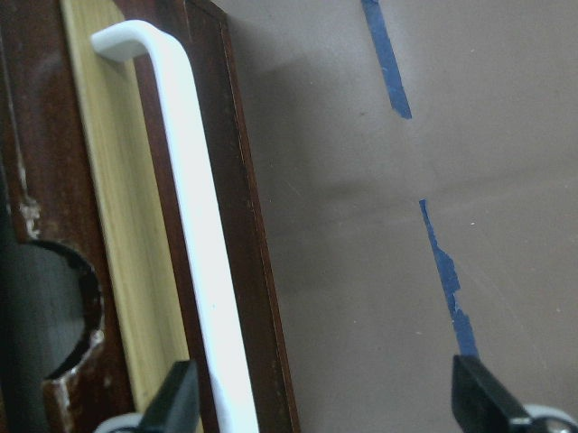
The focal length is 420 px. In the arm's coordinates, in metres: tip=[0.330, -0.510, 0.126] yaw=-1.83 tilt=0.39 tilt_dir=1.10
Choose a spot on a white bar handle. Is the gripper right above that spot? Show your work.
White bar handle: at (127, 40)
Going straight down, the gripper lands at: (380, 301)
Offset right in the picture: about -0.057 m
Offset up in the picture: about 0.120 m
Picture right, in the arm's axes = (cos(yaw), sin(yaw)) = (cos(-1.83), sin(-1.83)) = (-0.256, -0.967)
Picture up, in the arm's axes = (-sin(yaw), cos(yaw)) = (0.967, -0.256)
Move = offset right * picture right + offset up * picture up = -0.057 * (-0.256, -0.967) + 0.120 * (0.967, -0.256) = (0.131, 0.024) m
New position = tip + move = (0.330, -0.510) + (0.131, 0.024) = (0.461, -0.486) m
Length of the move = sqrt(0.131^2 + 0.024^2) = 0.133 m
Lined up (within 0.02 m)? 0.133 >= 0.02, so no
